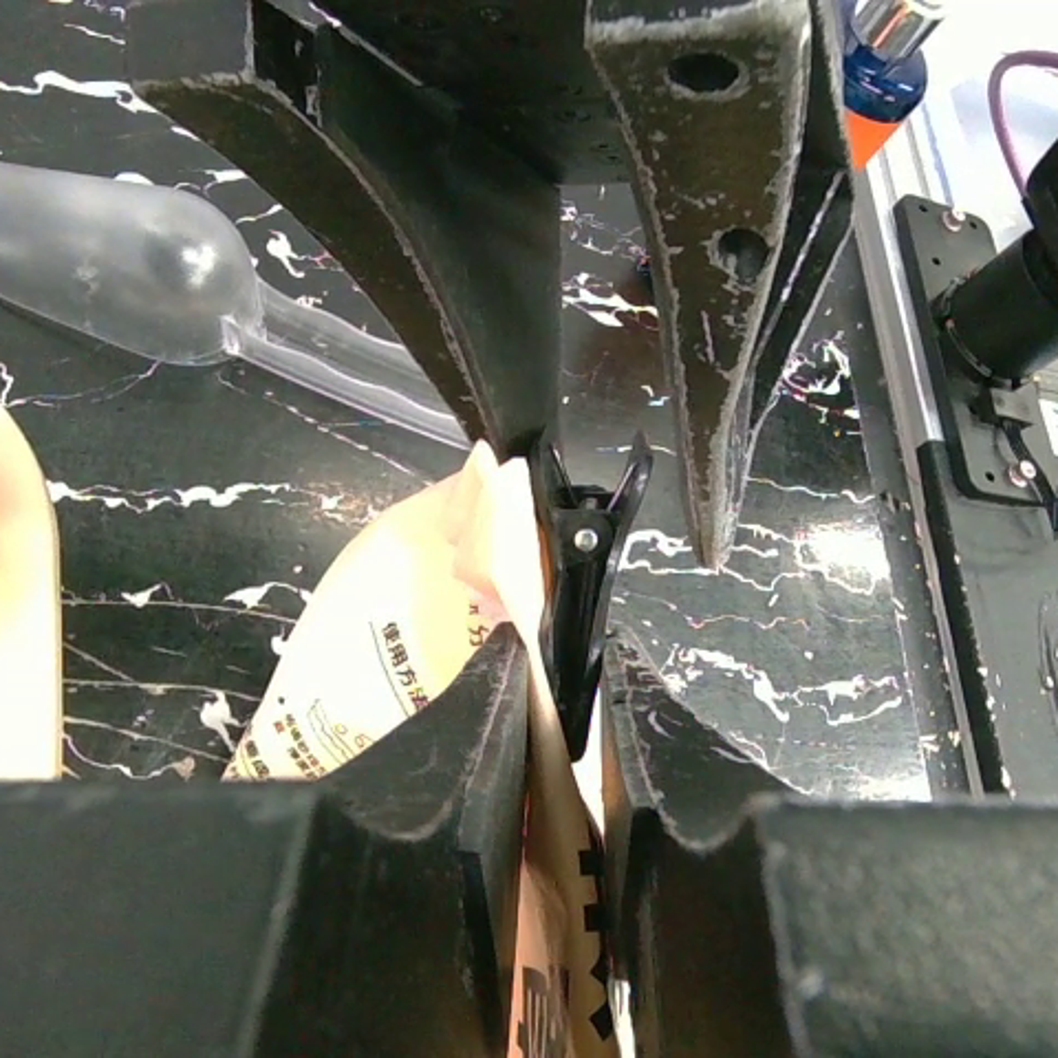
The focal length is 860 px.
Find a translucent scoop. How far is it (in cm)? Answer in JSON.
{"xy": [137, 265], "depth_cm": 29.0}
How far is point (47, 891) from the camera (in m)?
0.032
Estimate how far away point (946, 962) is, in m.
0.030
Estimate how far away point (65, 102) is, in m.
0.339
